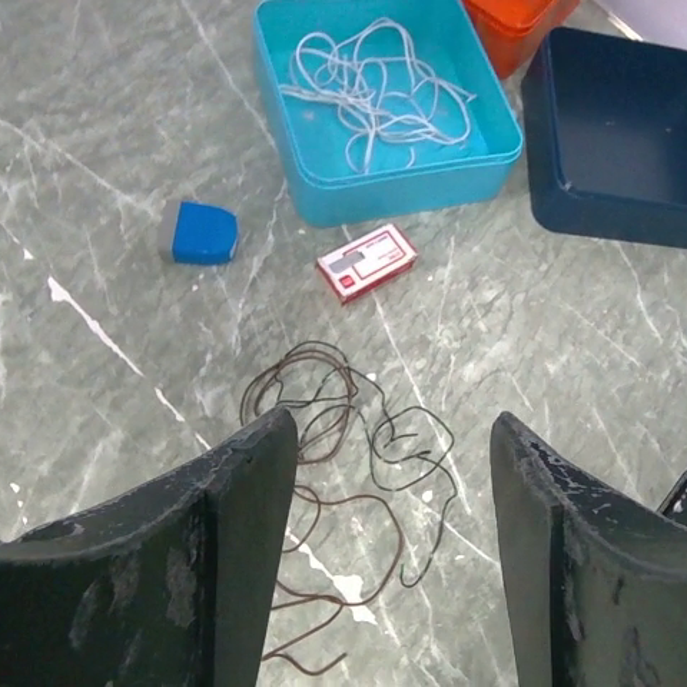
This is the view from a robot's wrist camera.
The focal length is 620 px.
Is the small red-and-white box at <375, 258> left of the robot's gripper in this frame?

Yes

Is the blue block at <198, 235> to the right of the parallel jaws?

No

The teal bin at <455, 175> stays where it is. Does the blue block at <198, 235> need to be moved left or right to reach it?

Right

